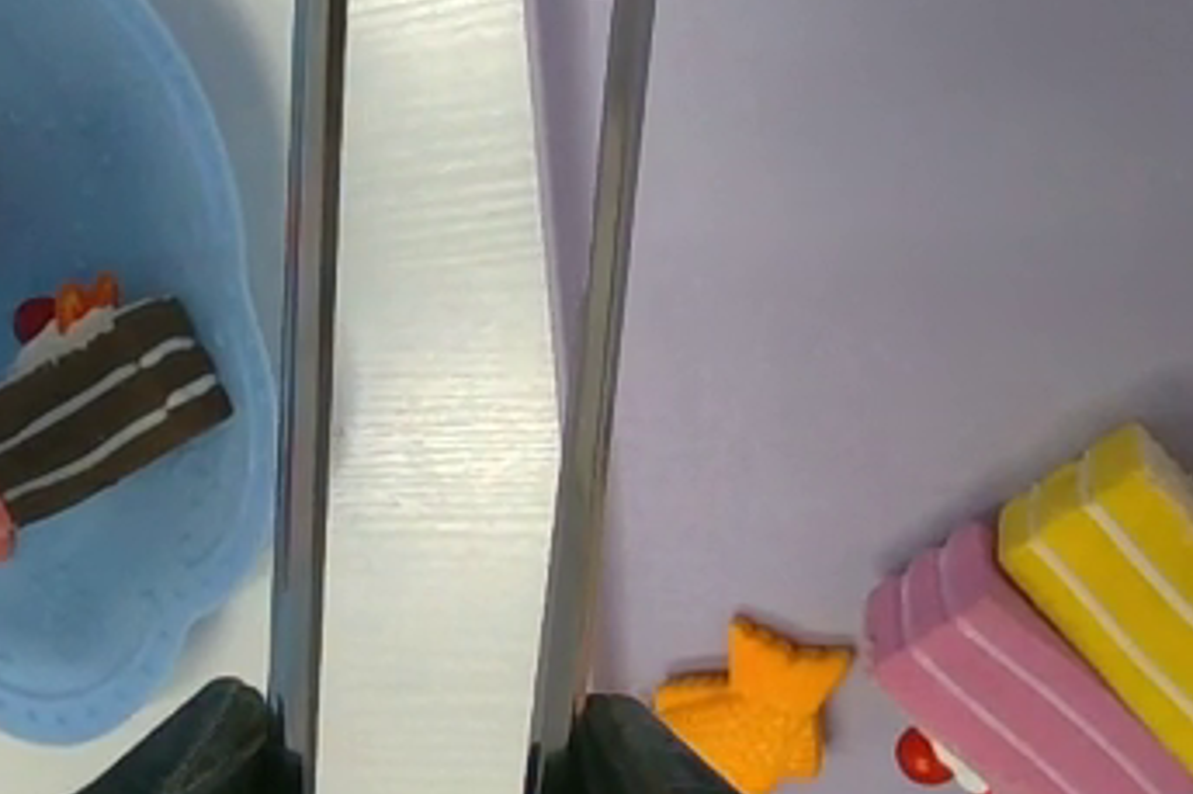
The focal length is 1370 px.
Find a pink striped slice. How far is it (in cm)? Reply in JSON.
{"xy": [979, 670], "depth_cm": 26.9}
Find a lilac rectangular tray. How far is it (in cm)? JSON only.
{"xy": [1101, 46], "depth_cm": 24.2}
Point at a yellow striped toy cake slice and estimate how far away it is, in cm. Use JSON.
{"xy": [1118, 549], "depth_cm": 25.4}
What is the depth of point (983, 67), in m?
0.250
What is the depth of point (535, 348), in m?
0.307
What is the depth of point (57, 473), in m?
0.331
